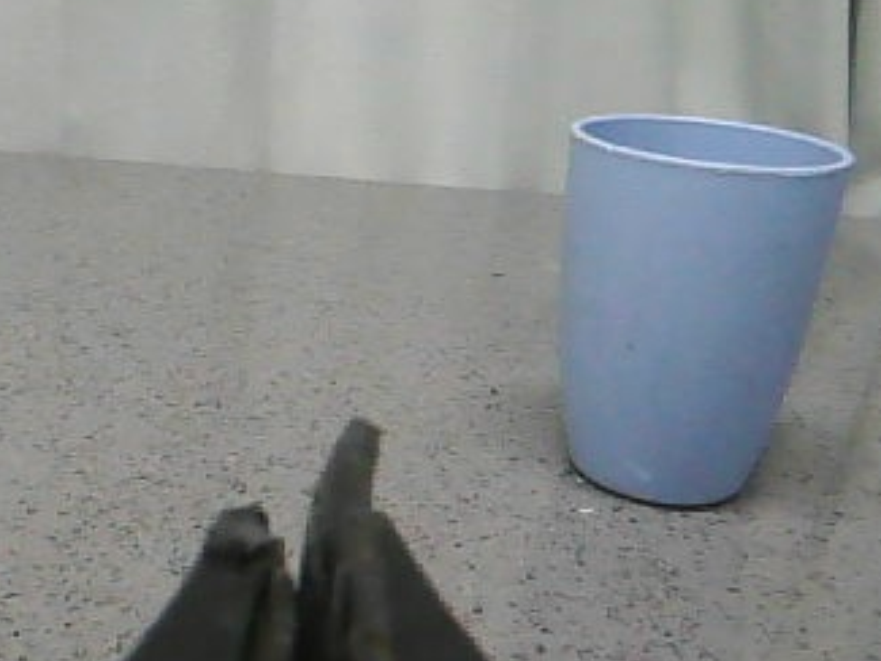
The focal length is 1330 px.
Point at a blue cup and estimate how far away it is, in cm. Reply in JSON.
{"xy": [700, 307], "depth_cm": 36.4}
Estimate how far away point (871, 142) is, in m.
0.784
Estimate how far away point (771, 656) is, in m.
0.320
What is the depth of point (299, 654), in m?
0.113
